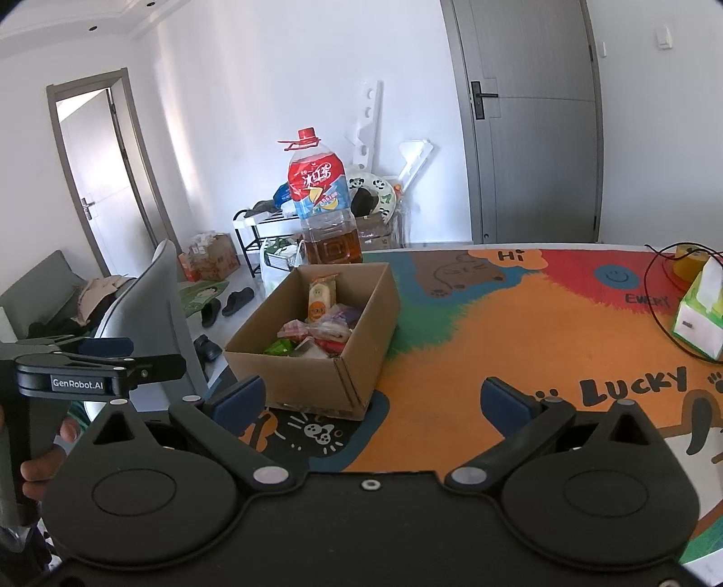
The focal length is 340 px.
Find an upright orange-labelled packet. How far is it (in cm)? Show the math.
Pixel: (320, 298)
Edges: (308, 298), (336, 299)
Size in the image = √((336 - 308)² + (299 - 298)²) = 28 px
Real size ≈ 4.1 cm
Depth = focal length · real size / size in the image = 340 · 4.1 / 28 = 49.8 cm
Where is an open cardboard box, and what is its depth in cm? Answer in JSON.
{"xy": [294, 377], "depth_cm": 34.6}
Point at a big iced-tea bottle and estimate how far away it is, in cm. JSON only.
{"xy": [326, 203], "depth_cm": 60.5}
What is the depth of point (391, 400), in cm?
39.6
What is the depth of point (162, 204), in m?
2.44
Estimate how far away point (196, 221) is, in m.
2.66
